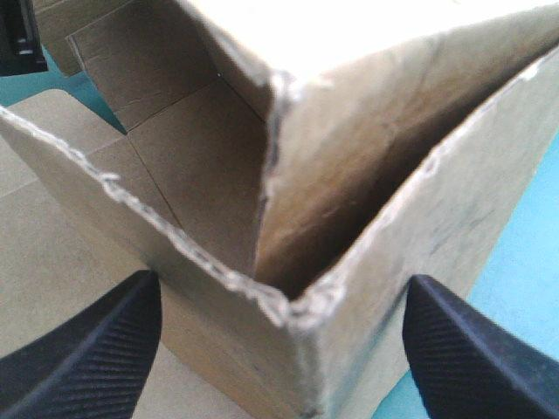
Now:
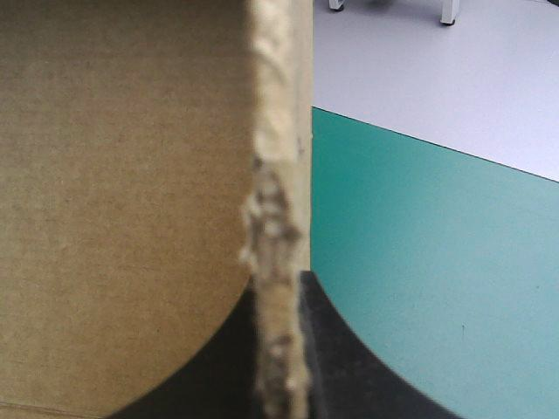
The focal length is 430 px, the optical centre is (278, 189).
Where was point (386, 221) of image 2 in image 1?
out of view
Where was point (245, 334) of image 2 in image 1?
on the gripper
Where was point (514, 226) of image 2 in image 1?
out of view
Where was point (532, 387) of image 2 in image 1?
out of view
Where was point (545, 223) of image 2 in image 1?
out of view
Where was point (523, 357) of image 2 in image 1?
out of view
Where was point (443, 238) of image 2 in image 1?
out of view
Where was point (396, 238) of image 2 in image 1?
out of view
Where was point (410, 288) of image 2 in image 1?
out of view
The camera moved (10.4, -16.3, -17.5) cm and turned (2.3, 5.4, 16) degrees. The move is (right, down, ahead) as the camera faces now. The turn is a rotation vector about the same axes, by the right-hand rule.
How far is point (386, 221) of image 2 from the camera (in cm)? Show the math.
Match in image 1: out of view, so can't triangulate
Depth by eye: about 52.8 cm
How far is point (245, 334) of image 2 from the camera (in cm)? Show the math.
Match in image 1: it moves with the camera, so can't triangulate
Depth by eye: about 8.5 cm
